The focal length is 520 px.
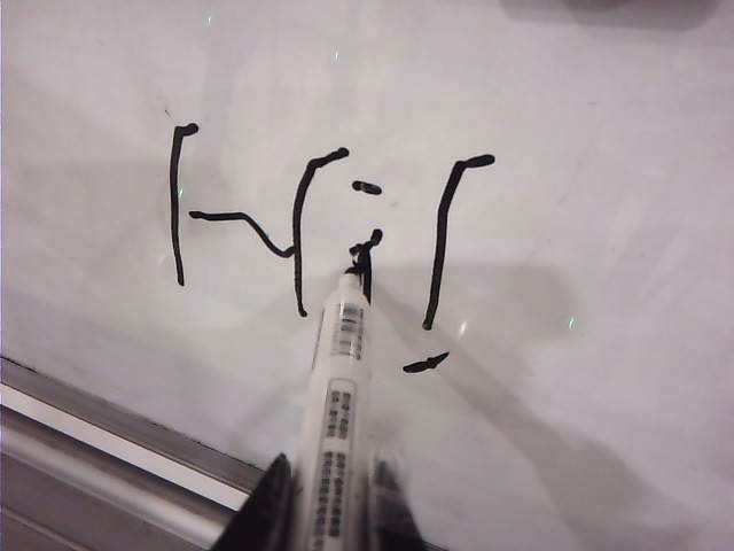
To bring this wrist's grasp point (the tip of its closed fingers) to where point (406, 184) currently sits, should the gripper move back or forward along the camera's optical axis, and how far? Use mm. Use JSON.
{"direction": "forward", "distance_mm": 46}

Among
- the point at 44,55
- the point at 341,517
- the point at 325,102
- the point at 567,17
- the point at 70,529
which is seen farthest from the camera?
the point at 70,529

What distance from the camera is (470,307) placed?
0.17 m

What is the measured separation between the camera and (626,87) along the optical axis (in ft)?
0.42

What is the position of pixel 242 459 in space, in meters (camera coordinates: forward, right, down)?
(0.242, -0.061, 0.085)

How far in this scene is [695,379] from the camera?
15.4 cm

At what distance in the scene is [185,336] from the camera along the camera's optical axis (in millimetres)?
218

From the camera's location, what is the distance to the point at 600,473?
180mm

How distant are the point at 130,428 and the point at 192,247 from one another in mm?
116

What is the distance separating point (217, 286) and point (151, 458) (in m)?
0.11

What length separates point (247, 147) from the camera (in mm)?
170

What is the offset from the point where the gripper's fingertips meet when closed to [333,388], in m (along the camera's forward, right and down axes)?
(0.006, 0.000, -0.019)

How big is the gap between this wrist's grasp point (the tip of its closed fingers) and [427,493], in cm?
11.4

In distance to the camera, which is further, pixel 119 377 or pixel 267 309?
pixel 119 377

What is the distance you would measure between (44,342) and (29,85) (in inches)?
4.90

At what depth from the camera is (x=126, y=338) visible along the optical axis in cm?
23.1

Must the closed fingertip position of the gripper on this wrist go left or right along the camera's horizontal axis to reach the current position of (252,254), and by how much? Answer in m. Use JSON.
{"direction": "left", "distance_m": 0.034}

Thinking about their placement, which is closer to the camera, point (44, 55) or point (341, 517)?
point (341, 517)

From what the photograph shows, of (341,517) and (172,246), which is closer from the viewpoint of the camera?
(341,517)

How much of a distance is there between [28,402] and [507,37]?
11.16 inches

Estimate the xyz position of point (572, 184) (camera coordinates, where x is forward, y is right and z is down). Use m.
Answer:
(0.142, 0.054, -0.025)

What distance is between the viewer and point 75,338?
243 mm

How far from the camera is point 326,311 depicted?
0.494 ft

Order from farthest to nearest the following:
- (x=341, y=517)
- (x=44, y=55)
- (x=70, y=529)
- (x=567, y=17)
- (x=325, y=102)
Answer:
(x=70, y=529), (x=44, y=55), (x=325, y=102), (x=567, y=17), (x=341, y=517)

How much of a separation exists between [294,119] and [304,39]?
0.075 feet

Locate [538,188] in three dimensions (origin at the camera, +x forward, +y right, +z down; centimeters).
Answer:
(14.5, 4.5, -2.4)

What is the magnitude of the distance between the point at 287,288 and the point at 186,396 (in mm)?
85
